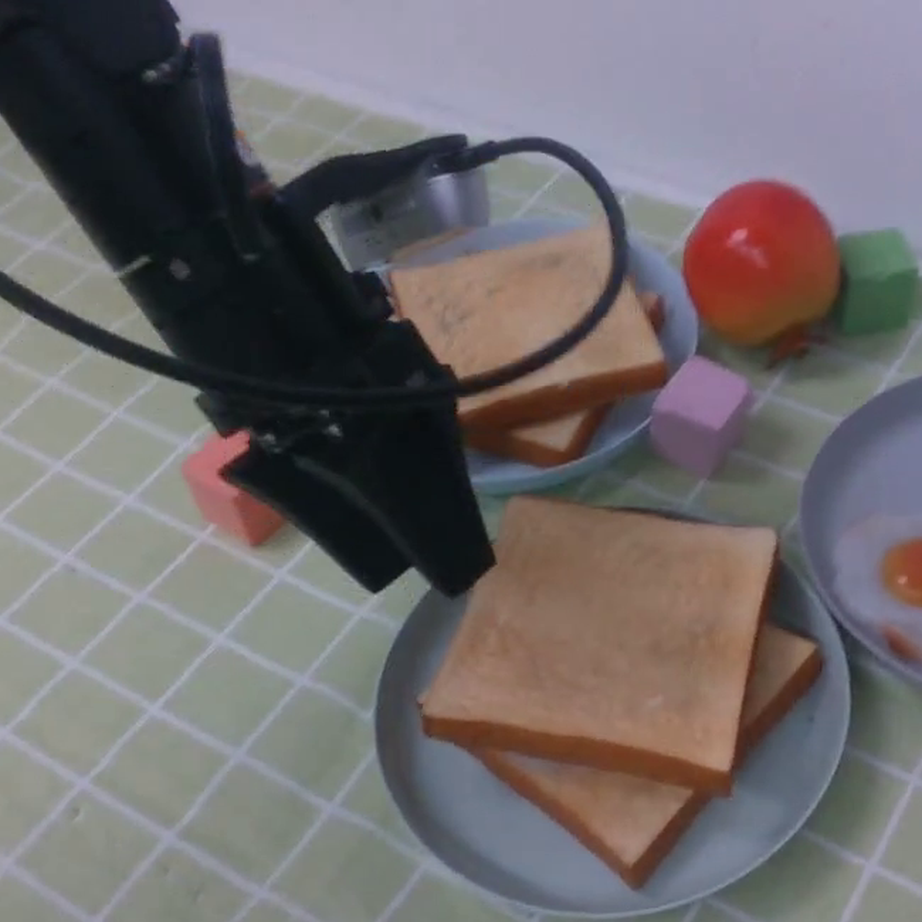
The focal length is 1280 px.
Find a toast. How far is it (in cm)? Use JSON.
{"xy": [596, 664], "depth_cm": 48.6}
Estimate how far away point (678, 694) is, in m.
0.47
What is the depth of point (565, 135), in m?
0.77
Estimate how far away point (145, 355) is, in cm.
39.0
